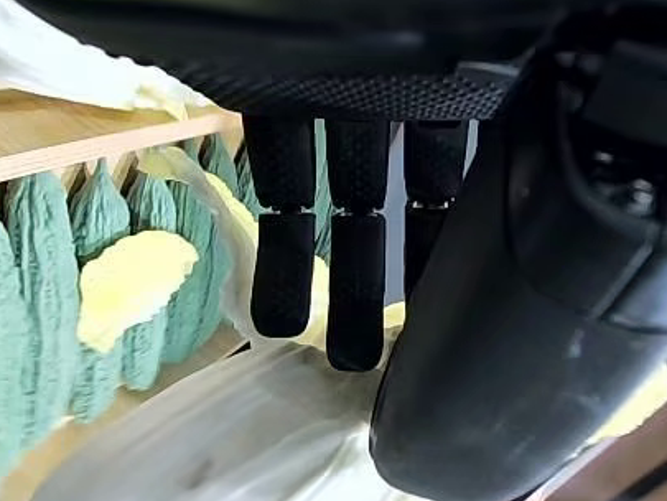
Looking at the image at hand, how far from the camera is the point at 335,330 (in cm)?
13.0

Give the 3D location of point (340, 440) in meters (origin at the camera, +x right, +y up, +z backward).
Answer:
(0.002, -0.045, -0.117)

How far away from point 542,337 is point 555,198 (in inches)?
0.78

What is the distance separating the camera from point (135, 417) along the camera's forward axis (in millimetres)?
128

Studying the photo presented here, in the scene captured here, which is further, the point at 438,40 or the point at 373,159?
the point at 373,159

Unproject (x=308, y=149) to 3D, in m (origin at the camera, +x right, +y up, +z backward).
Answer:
(-0.006, 0.026, -0.132)

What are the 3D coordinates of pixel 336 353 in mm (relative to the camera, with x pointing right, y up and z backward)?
(1, -27, -129)

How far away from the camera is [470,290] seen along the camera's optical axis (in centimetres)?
6.4

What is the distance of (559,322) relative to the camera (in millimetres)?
57

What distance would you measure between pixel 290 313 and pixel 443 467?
59 millimetres

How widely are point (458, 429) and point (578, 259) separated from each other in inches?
1.73

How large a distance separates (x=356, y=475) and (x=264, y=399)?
1.13 inches

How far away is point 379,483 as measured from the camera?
4.64 inches

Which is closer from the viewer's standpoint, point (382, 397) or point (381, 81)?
point (381, 81)

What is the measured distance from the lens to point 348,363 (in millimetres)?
127

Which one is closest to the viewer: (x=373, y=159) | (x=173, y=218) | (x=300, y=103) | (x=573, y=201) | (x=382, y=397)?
(x=573, y=201)

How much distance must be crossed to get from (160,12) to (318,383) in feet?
0.304

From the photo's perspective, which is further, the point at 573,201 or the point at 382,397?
the point at 382,397

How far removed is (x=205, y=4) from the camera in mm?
54

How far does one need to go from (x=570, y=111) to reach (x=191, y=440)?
109mm

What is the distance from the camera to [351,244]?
0.432ft

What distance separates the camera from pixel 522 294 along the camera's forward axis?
58 mm

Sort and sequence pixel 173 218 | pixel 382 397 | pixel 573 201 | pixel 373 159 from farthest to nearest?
pixel 173 218
pixel 373 159
pixel 382 397
pixel 573 201
